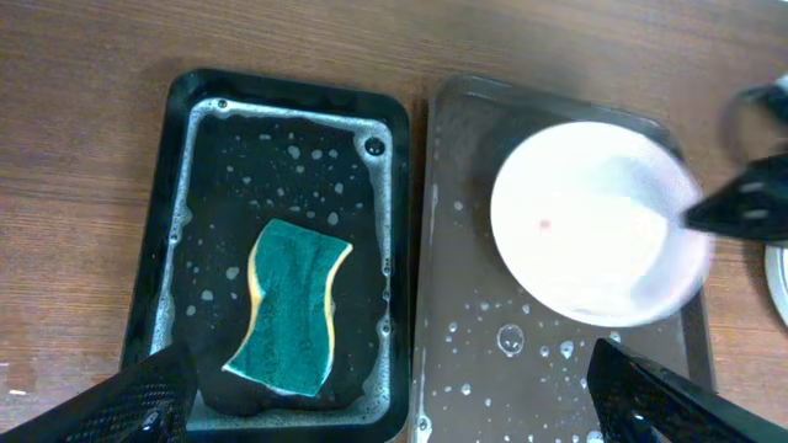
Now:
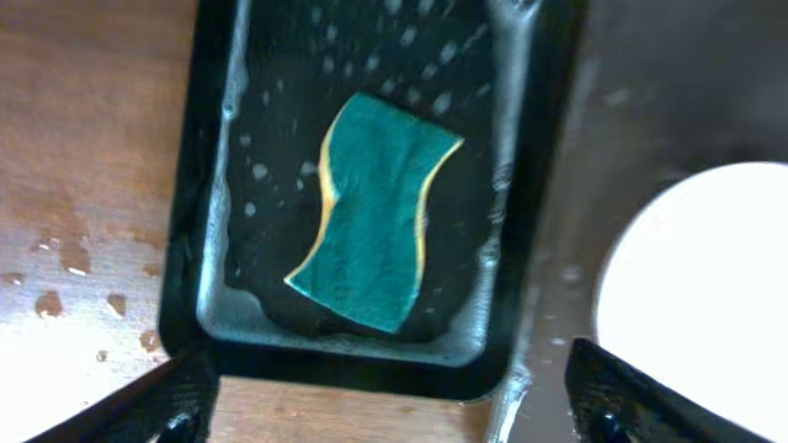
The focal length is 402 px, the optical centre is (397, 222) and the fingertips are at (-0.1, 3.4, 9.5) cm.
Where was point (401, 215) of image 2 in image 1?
[313, 302]
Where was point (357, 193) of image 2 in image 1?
[278, 290]
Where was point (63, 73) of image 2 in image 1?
[28, 220]
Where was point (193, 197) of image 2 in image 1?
[144, 308]
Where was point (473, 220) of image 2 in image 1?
[369, 301]
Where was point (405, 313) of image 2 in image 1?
[323, 378]
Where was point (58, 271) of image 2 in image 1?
[2, 393]
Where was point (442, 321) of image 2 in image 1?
[355, 387]
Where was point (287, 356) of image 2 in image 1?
[225, 436]
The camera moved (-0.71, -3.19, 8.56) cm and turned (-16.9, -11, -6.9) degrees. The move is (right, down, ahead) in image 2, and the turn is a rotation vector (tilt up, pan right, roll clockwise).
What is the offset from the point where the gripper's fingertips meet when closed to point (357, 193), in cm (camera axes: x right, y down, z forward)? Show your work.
Same point in image 1: (278, 290)
Lens distortion: small
With the camera's turn undone = (278, 290) rotated by (16.9, 11, 6.9) degrees = (359, 160)
Shift in y = 160 - 193 = -33 px
Pixels from centre = 160 - 222 = -62 px
Depth = (focal length × move down - pixels from centre × move ahead) / shift = (402 × (-3.19) - (-62) × 8.56) / (-33) = (-1282.38 - (-530.72)) / (-33) = -751.66 / (-33) = 22.8 cm
Right of the camera = (x - centre x) × depth / focal length = (357 - 397) × 22.8 / 402 = -2.3 cm
Down from the camera = (y - centre y) × depth / focal length = (193 - 222) × 22.8 / 402 = -1.6 cm
Offset = (right, down, depth) - fingertips = (-2.3, -1.6, 22.8) - (-0.1, 3.4, 9.5) = (-2.2, -5.0, 13.3) cm
Between the fingers? no
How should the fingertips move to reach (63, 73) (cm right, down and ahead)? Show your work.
Same point in image 1: (28, 220)
Lens distortion: small
With the camera's turn undone = (28, 220) rotated by (16.9, 11, 6.9) degrees = (144, 69)
Shift in x = 144 - 63 = 81 px
Pixels from centre = 144 - 397 = -253 px
Depth = (focal length × move right - pixels from centre × move ahead) / shift = (402 × (-0.71) - (-253) × 8.56) / 81 = (-285.42 - (-2165.68)) / 81 = 1880.26 / 81 = 23.2 cm
Right of the camera ≈ -19.6 cm
Down from the camera ≈ -8.8 cm
Offset = (right, down, depth) - fingertips = (-19.6, -8.8, 23.2) - (-0.1, 3.4, 9.5) = (-19.5, -12.2, 13.7) cm
Between the fingers? no
